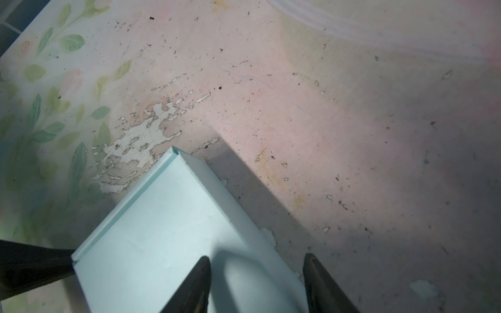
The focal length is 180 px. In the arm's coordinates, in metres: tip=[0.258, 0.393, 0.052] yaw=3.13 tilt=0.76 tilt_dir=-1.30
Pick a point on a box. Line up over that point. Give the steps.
Box: at (151, 238)
Where the gripper would land: (252, 264)
Offset right in the image ~ -0.064 m
Offset up in the image ~ 0.010 m
Image right, in the arm's axes = (cos(yaw), sin(yaw)) = (cos(3.13), sin(3.13)) = (-1.000, 0.012)
Image up, in the arm's axes = (-sin(yaw), cos(yaw)) = (-0.012, -1.000)
Move = offset right * image right + offset up * image up = -0.064 * (-1.000, 0.012) + 0.010 * (-0.012, -1.000) = (0.064, -0.011) m
New position = tip + move = (0.258, 0.393) + (0.064, -0.011) = (0.322, 0.382) m
Length of the move = sqrt(0.064**2 + (-0.011)**2) = 0.065 m
Lined up before the move (within 0.02 m)? 0.065 >= 0.02, so no
